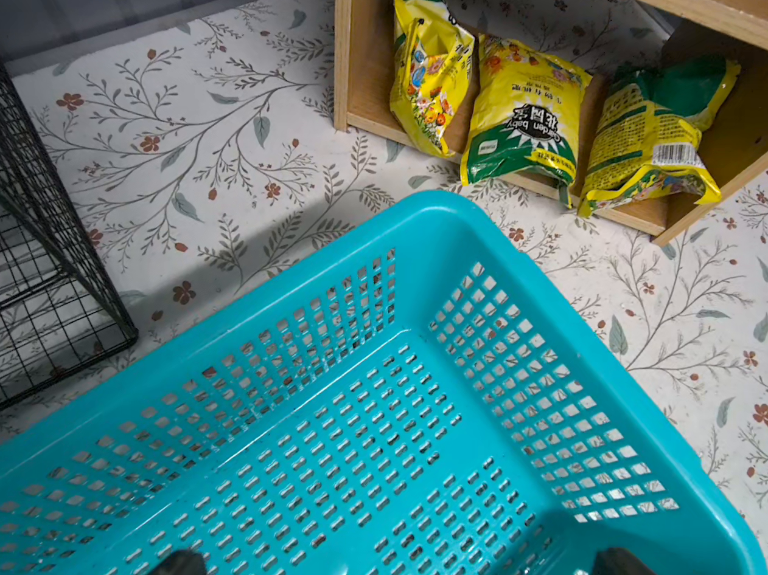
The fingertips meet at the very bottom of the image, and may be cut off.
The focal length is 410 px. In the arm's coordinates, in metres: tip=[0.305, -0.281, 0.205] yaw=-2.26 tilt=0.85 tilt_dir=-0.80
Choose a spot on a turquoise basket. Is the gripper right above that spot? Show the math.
Turquoise basket: at (395, 440)
Spot straight below the gripper: (355, 531)
Error right in the picture ≈ 0.027 m
Error up in the picture ≈ 0.056 m
Picture right, in the arm's axes = (cos(yaw), sin(yaw)) = (cos(-2.26), sin(-2.26)) = (-0.636, -0.772)
Picture up, in the arm's axes = (-sin(yaw), cos(yaw)) = (0.772, -0.636)
Move = error right × picture right + error up × picture up = 0.027 × (-0.636, -0.772) + 0.056 × (0.772, -0.636) = (0.026, -0.056) m
Target = tip + move = (0.305, -0.281) + (0.026, -0.056) = (0.331, -0.337) m
Distance to move = √(0.026² + (-0.056)²) = 0.062 m
Lined up (within 0.02 m)? 0.062 ≥ 0.02, so no
